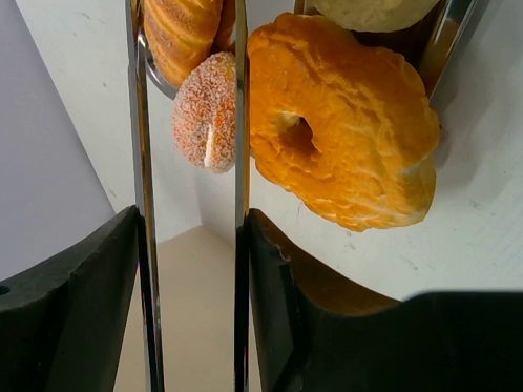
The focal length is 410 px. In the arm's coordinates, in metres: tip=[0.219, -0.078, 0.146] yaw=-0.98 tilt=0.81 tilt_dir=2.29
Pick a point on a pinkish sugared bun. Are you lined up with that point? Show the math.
Pinkish sugared bun: at (204, 112)
Spot straight below the gripper: (345, 86)
Offset right in the image ~ -0.093 m
Offset up in the image ~ -0.094 m
Image right, in the arm's axes = (cos(yaw), sin(yaw)) = (cos(-0.98), sin(-0.98)) = (0.557, -0.830)
Image up, in the arm's axes = (-sin(yaw), cos(yaw)) = (0.830, 0.557)
Move = offset right * image right + offset up * image up = -0.093 * (0.557, -0.830) + (-0.094) * (0.830, 0.557) = (-0.130, 0.025) m
Goal = tip + move = (0.219, -0.078) + (-0.130, 0.025) = (0.089, -0.053) m
Distance to move = sqrt((-0.130)**2 + 0.025**2) = 0.132 m
Lined up (within 0.02 m)? 0.132 >= 0.02, so no
